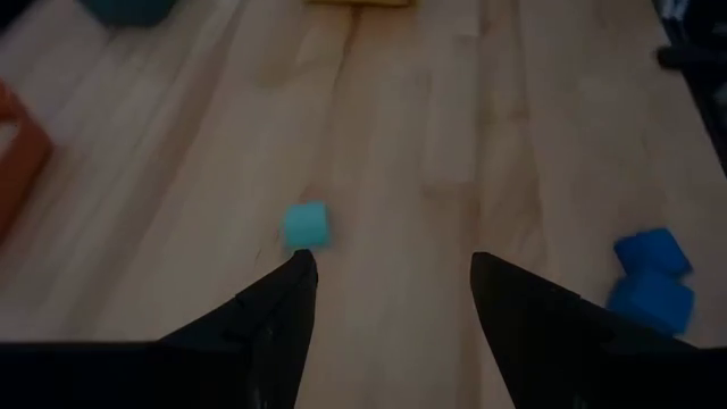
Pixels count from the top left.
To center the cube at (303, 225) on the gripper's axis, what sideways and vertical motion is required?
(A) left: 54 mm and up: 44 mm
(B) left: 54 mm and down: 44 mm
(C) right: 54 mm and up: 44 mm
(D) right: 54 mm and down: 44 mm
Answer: B
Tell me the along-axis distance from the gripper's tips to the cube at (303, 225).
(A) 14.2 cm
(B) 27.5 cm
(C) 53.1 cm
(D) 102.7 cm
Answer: A
